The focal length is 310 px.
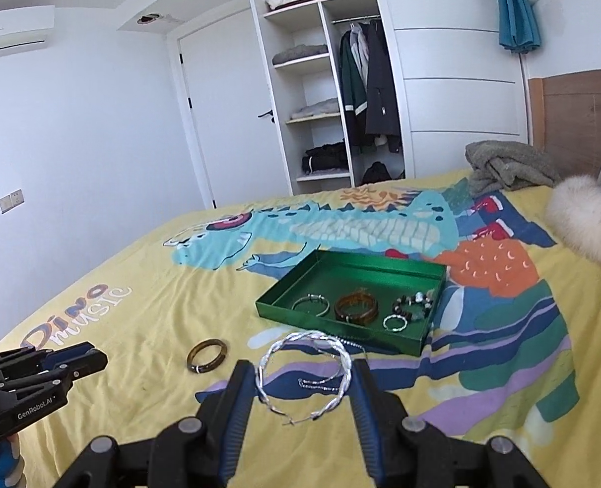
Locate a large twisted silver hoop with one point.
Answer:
[306,377]

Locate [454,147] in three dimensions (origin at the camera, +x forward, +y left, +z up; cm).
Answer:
(145.3, -82.8, 55.1)

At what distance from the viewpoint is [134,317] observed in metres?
0.64

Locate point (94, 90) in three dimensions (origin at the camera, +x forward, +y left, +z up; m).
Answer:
(1.658, 1.498, 1.202)

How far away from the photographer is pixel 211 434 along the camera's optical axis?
0.07 m

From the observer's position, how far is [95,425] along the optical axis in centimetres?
33.8

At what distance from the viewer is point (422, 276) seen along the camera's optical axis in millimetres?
570

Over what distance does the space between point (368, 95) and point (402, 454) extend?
1.77m

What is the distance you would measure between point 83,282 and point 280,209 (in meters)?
0.84

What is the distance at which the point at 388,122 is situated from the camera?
155.5 centimetres

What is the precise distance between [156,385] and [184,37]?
292.7 centimetres

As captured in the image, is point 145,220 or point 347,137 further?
point 145,220

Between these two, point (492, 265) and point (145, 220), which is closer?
point (492, 265)

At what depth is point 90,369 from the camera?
20.1 centimetres

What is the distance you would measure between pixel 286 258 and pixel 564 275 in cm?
61.2

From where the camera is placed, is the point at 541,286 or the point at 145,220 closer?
the point at 541,286

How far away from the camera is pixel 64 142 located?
1.50m

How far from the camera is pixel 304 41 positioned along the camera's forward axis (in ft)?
6.28
